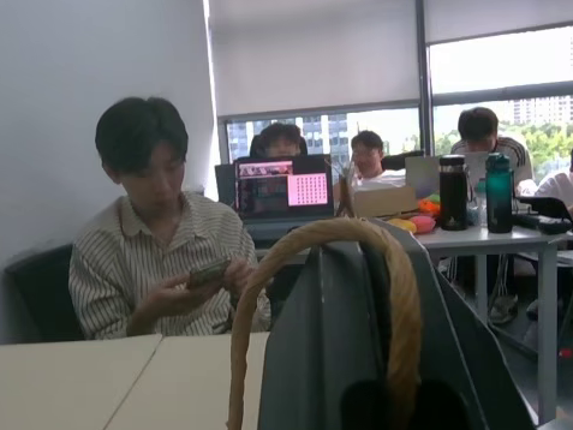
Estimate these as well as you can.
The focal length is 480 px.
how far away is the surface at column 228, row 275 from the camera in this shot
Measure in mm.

871 mm

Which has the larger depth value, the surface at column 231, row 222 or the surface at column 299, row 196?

the surface at column 299, row 196

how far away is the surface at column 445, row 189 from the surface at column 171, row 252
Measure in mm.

750 mm

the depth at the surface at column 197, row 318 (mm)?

964 mm

